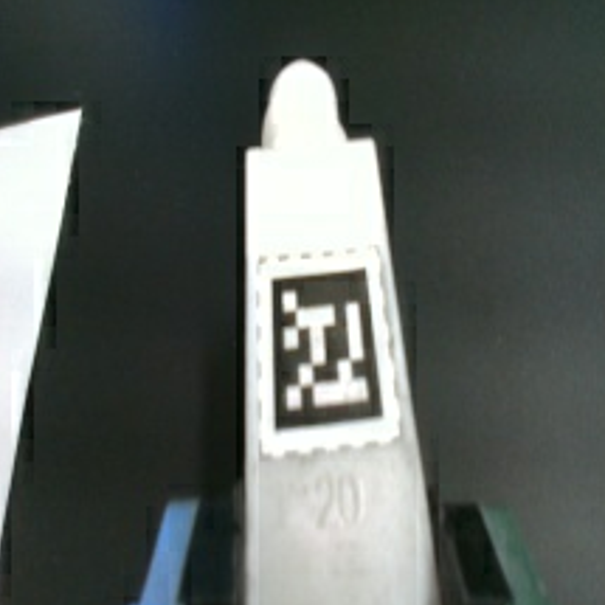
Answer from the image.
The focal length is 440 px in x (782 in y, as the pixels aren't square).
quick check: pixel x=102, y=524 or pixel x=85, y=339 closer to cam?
pixel x=102, y=524

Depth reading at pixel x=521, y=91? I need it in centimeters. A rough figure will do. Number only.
15

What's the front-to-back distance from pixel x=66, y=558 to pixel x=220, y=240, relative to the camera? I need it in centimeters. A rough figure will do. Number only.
3

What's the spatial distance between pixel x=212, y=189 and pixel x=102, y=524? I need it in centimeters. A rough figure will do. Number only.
7

